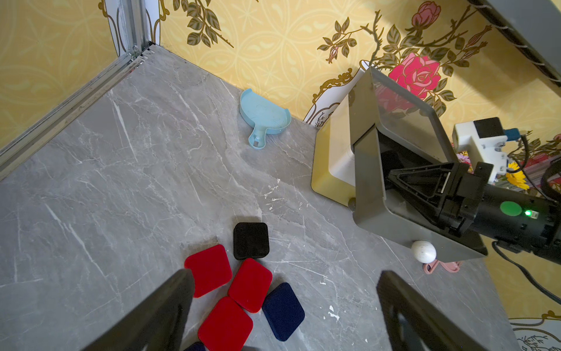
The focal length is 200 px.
**For someone opposite the camera, to bring the wallpaper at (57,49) closer to the white knob, should I say move it to your right or left?
(a) right
(b) left**
(b)

**When resizing the outline of the white knob to match the close black velvet rounded-square box at (250,233), would a scale factor below 1 be an error?
(a) yes
(b) no**
(a)

**If the goal is to get the white knob nearer the photo's vertical midline, should I tap its left or right side?
(a) left
(b) right**
(b)

**If only a small saucer is free to put one down on, which would fit on it more easily, the white knob or the close black velvet rounded-square box at (250,233)?
(a) the close black velvet rounded-square box
(b) the white knob**
(b)

**If the photo is cropped starting at the lower edge, would the wallpaper be removed before the white knob?
(a) no
(b) yes**
(a)

